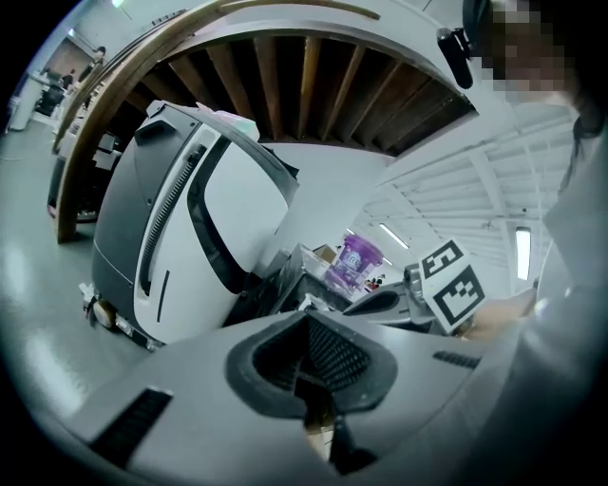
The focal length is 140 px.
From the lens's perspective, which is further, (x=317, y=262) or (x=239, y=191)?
(x=317, y=262)

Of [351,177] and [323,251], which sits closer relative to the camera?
[323,251]

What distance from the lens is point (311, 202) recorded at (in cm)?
165.2

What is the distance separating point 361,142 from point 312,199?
0.984 metres

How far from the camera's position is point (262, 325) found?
8.5 cm

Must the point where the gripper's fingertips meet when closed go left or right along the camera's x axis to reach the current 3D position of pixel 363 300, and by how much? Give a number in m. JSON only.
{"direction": "right", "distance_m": 0.089}

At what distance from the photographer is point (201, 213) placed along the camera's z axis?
0.344 m

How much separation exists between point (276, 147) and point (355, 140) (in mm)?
984

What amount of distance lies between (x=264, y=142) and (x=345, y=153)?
38.97 inches

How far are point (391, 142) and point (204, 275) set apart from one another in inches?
83.05

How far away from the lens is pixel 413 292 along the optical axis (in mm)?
149

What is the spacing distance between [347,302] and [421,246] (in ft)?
15.102

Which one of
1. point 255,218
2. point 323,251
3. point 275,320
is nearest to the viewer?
point 275,320

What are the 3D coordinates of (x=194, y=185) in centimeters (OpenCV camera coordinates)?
(-29.6, -15.1, 31.8)

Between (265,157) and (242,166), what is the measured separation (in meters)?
0.086

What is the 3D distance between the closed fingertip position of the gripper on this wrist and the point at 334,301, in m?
0.229

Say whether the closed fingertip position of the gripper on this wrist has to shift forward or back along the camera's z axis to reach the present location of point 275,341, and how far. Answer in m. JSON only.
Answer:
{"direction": "back", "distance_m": 0.038}

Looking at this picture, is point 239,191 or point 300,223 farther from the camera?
point 300,223

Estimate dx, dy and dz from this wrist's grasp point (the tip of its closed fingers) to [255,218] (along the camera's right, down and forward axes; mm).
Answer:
(-157, -123, 315)

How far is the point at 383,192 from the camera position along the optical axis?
2.649m

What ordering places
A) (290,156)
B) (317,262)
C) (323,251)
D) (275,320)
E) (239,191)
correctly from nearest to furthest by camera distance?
1. (275,320)
2. (239,191)
3. (317,262)
4. (323,251)
5. (290,156)

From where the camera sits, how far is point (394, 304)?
16.6 centimetres

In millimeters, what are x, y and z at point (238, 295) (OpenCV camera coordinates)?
(-252, 212, 510)

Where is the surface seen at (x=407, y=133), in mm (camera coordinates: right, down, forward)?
(1089, -1141, 1096)

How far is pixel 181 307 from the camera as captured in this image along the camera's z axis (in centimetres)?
36.7

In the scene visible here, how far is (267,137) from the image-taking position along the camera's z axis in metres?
1.444

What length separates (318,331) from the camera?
0.088m
